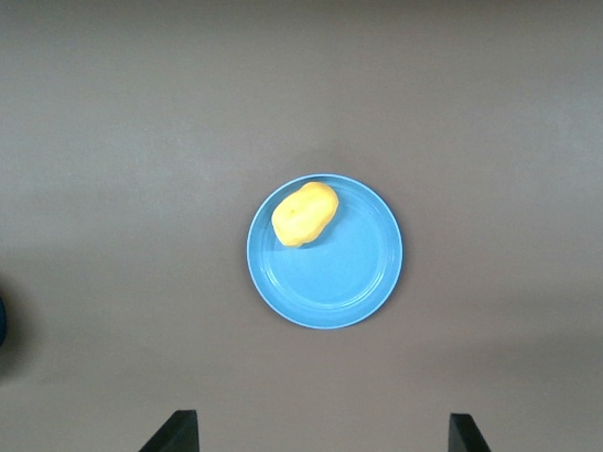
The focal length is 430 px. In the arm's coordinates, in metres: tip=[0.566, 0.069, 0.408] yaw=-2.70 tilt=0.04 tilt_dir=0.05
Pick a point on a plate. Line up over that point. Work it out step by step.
Plate: at (343, 276)
Spot straight below the gripper: (355, 280)
Gap right in the image ≈ -0.016 m
Gap up in the image ≈ 0.006 m
Image right, in the arm's axes = (cos(yaw), sin(yaw)) = (cos(-2.70), sin(-2.70)) = (-0.904, -0.427)
Image up, in the arm's axes = (-sin(yaw), cos(yaw)) = (0.427, -0.904)
Move = gap right × image right + gap up × image up = -0.016 × (-0.904, -0.427) + 0.006 × (0.427, -0.904) = (0.017, 0.001) m
Goal = tip + move = (0.566, 0.069) + (0.017, 0.001) = (0.583, 0.070) m
Distance to move = √(0.017² + 0.001²) = 0.017 m
Lined up already (within 0.02 m)? 0.017 < 0.02, so yes
